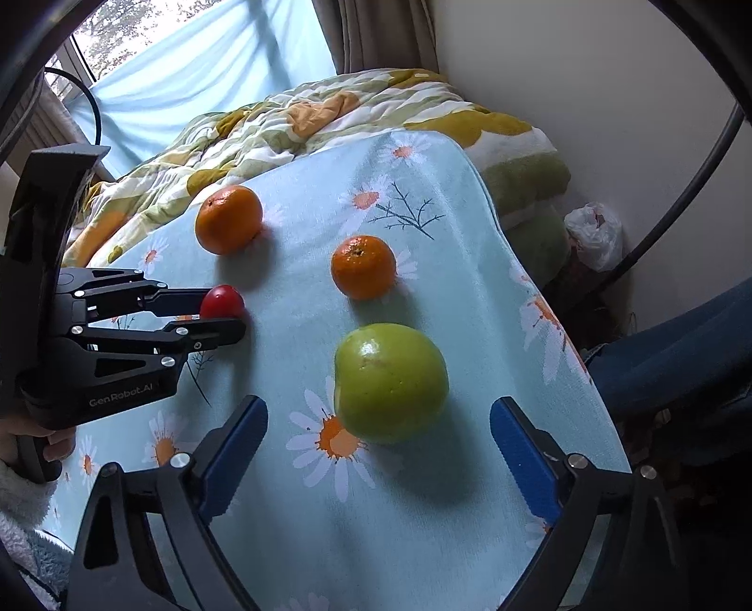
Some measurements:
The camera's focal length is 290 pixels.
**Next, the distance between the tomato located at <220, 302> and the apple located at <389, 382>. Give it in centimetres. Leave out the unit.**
12.4

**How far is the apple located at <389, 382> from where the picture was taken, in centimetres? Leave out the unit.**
10.3

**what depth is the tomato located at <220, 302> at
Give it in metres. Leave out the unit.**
0.163

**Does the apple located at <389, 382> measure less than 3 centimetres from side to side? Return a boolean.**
False

